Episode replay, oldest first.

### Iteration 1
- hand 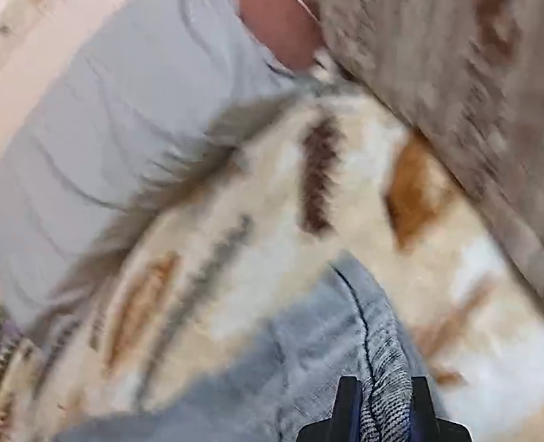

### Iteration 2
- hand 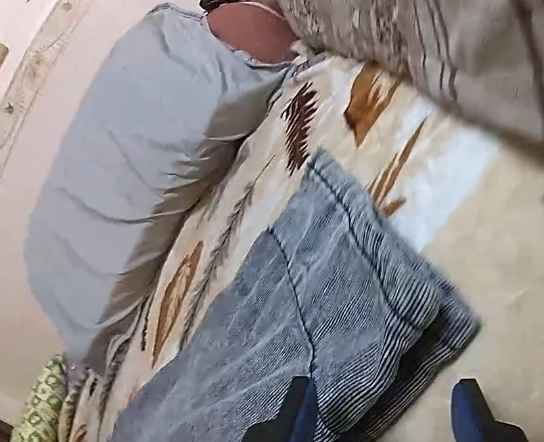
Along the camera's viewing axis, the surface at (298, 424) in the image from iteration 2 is 0.09 m out.
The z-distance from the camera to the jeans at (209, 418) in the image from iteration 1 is 0.26 m.
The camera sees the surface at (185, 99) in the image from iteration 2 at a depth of 0.63 m.
